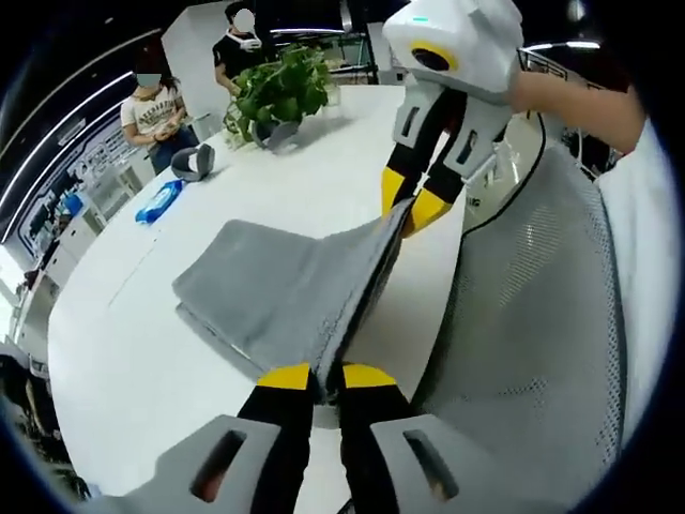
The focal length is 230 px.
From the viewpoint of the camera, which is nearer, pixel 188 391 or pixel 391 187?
pixel 391 187

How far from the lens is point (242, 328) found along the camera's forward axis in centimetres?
24.6

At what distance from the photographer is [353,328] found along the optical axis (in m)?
0.112

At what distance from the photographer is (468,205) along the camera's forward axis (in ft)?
1.127

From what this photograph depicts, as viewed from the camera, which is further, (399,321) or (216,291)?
(216,291)

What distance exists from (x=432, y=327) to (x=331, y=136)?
585 mm

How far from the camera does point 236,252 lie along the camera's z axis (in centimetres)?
32.4

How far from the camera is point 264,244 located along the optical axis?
32.0cm

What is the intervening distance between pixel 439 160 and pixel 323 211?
25.1 centimetres

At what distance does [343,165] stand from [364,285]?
0.411 metres

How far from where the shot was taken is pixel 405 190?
16.8 centimetres

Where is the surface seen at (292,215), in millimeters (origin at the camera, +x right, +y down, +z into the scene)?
(-70, -77, 378)

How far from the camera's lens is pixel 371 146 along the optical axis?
518 millimetres

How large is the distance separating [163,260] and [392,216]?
1.464 feet

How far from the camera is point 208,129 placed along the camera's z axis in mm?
2273

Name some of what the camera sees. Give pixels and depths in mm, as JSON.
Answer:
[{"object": "white table", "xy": [321, 172], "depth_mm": 460}, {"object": "blue packet", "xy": [161, 199], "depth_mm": 514}, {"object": "grey towel", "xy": [289, 289], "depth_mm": 268}, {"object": "potted plant", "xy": [279, 91], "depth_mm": 499}]

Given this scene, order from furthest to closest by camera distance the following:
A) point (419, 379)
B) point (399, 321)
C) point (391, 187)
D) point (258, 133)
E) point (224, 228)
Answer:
point (258, 133) → point (224, 228) → point (399, 321) → point (419, 379) → point (391, 187)

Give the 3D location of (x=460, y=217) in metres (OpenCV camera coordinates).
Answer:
(0.207, -0.070, 0.324)
